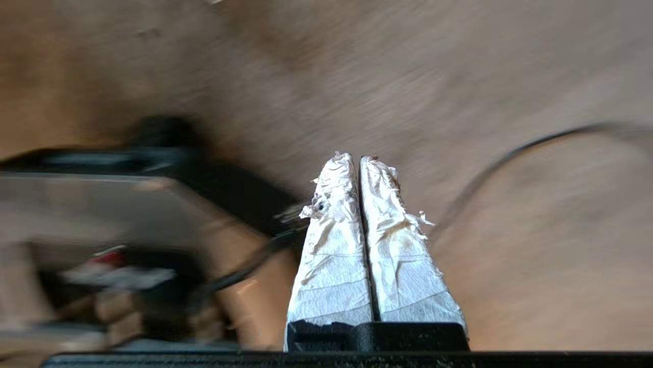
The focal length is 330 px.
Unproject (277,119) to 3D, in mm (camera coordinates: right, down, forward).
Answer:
(-86, -115, 565)

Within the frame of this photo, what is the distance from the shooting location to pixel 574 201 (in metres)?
0.565

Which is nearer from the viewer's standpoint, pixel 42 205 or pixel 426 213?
pixel 42 205

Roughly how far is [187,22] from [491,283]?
0.742 meters

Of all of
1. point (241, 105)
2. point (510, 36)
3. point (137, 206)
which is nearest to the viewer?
point (137, 206)

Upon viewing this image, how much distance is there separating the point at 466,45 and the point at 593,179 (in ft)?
1.040

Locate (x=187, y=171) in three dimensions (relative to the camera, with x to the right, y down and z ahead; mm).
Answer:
(-159, -17, 373)

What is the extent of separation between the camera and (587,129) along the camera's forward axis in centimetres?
50.6

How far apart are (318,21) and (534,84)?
33.6cm

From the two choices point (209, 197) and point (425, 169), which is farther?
point (425, 169)

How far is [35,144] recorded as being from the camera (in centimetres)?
65.6

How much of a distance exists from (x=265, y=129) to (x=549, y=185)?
0.496 m

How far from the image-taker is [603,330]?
712 millimetres

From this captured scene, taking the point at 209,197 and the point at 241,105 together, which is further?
the point at 241,105

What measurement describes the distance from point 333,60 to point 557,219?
1.581ft

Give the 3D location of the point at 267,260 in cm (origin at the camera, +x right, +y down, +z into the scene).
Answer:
(-7.3, 8.9, 39.6)

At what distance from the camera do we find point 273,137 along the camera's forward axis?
1.904ft

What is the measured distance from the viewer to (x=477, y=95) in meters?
0.503

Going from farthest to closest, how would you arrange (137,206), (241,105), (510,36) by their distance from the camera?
1. (241,105)
2. (510,36)
3. (137,206)

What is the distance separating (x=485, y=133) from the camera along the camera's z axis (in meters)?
0.527

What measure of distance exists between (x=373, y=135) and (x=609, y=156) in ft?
1.245

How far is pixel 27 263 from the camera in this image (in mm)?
438

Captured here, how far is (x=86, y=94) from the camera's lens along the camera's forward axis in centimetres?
59.0
